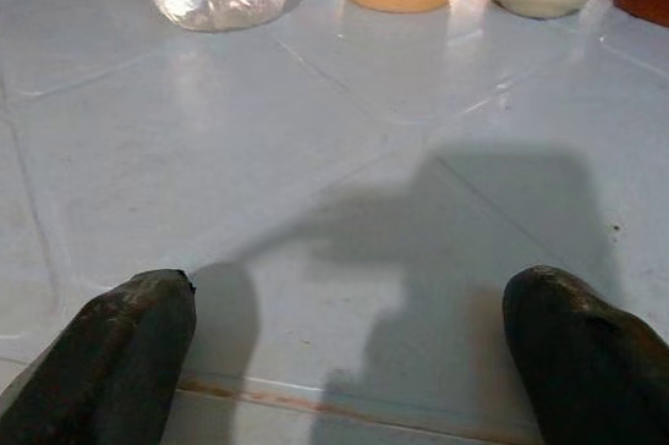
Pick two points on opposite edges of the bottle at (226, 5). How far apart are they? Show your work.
Actual span ≈ 5.4 cm
Edges: (157, 5), (283, 5)
Span in the image = 283 - 157 = 126 px
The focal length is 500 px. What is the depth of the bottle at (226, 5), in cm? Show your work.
Depth = focal length × actual span / span in the image = 500 × 5.4 / 126 = 21.4 cm
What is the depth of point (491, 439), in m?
0.093
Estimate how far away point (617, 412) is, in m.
0.067
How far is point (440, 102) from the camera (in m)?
0.176
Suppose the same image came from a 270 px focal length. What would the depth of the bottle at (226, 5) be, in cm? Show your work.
Depth = focal length × actual span / span in the image = 270 × 5.4 / 126 = 11.6 cm
